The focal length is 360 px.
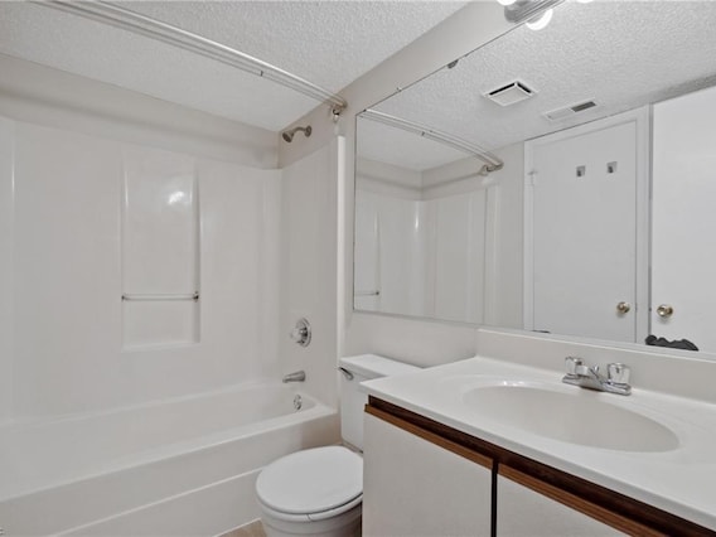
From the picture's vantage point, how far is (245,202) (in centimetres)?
258

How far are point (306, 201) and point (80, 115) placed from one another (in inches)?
53.1

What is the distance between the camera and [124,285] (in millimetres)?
2152

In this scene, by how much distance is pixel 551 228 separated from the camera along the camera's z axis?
120 centimetres

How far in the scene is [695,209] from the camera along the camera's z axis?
0.90 m

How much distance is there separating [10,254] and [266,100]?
5.24 feet

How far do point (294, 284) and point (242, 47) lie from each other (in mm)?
1420

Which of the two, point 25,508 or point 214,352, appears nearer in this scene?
point 25,508

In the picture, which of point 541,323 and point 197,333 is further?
point 197,333

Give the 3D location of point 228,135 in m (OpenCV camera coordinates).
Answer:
(-0.92, -0.94, 2.56)

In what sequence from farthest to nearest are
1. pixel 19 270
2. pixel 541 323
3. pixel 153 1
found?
pixel 19 270, pixel 153 1, pixel 541 323

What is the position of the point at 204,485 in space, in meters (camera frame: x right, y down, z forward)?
(-0.66, 0.94, 1.57)

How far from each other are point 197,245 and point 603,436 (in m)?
2.34

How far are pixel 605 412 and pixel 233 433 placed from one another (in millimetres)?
1493

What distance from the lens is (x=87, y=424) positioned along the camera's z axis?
1.98 metres

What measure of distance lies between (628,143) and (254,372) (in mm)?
2464

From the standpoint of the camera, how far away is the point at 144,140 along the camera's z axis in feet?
7.38

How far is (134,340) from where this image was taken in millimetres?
2194

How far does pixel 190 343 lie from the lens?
2.38 m

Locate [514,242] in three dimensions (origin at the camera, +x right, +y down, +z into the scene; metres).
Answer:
(0.57, -0.09, 1.30)

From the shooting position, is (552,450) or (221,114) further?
(221,114)

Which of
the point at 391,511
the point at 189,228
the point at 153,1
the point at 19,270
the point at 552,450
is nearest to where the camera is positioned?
the point at 552,450

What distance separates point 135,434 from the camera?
209cm
